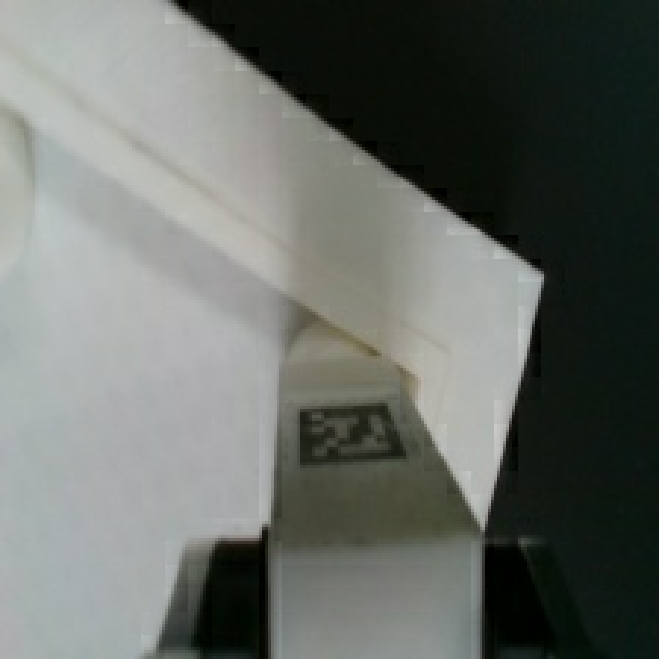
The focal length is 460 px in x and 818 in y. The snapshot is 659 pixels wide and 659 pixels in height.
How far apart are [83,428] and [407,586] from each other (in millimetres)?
127

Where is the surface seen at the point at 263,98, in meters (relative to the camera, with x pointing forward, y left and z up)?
(0.117, 0.018, 0.032)

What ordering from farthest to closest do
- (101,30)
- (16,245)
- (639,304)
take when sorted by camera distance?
(639,304) → (16,245) → (101,30)

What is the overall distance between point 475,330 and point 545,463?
5.7 centimetres

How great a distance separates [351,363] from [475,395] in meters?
0.035

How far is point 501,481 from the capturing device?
16.5 cm

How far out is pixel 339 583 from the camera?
64 millimetres

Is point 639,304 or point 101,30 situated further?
point 639,304

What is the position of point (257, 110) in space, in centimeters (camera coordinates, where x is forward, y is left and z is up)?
(11.7, 1.9, 3.0)

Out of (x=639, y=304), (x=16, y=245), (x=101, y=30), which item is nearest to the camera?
(x=101, y=30)

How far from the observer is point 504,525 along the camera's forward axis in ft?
0.548

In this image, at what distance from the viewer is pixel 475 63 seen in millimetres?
147

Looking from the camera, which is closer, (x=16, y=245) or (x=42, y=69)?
(x=42, y=69)

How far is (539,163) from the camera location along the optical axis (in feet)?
0.500

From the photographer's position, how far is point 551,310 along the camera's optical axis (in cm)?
15.8

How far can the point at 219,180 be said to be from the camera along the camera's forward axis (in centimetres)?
12.0

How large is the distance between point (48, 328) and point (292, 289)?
8.3 centimetres

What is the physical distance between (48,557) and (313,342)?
0.328ft

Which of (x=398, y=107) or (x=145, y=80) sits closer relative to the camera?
(x=145, y=80)

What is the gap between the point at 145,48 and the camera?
0.376 feet

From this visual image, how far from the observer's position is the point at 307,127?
0.119 m

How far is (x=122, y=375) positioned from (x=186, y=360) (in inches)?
0.82

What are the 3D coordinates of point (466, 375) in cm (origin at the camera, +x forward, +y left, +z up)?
(13.0, -3.7, -0.8)
